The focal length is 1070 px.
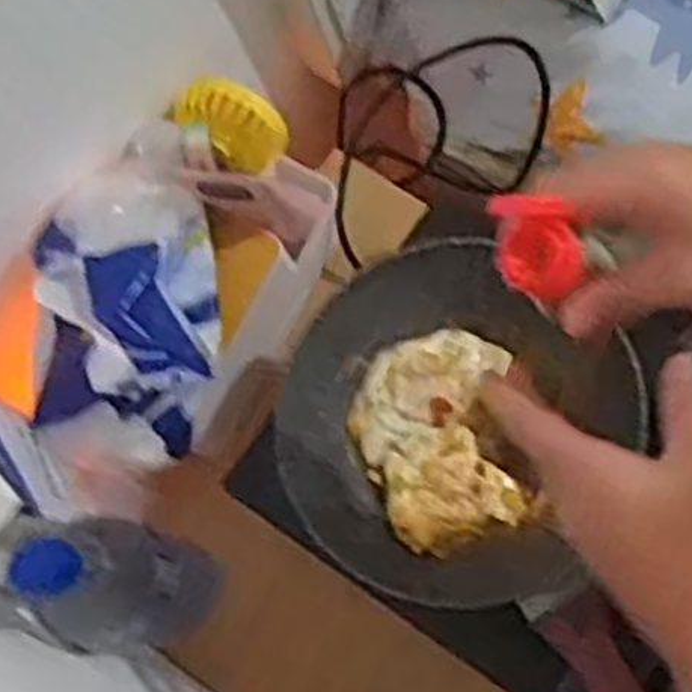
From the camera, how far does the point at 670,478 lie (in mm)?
455

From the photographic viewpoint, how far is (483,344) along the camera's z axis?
2.558 feet

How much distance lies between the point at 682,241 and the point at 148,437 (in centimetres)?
43.3

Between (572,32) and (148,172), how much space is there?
335 millimetres

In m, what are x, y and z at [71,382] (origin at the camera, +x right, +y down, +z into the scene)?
(-0.180, 0.022, 0.775)

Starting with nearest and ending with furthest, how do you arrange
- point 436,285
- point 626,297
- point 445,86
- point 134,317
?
point 626,297, point 134,317, point 436,285, point 445,86

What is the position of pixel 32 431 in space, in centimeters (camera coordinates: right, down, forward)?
(-19.7, 5.3, 75.0)

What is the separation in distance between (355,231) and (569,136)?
20.0 cm

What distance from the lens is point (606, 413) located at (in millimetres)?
973

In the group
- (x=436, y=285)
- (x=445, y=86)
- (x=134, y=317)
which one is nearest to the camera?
(x=134, y=317)

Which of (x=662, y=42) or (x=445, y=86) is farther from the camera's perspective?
(x=445, y=86)

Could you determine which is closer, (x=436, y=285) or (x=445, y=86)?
(x=436, y=285)

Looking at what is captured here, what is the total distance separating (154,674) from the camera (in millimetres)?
775

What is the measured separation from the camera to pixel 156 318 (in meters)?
0.733

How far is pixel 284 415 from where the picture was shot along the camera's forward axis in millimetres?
769

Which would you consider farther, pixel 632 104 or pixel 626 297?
pixel 632 104

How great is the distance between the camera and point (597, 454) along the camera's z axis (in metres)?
0.474

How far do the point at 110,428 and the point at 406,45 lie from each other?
399mm

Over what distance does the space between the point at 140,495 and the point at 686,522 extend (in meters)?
0.454

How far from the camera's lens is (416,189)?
36.15 inches

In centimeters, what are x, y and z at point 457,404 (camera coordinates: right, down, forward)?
(8.1, 4.1, 76.7)

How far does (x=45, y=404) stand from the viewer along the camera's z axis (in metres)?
0.769
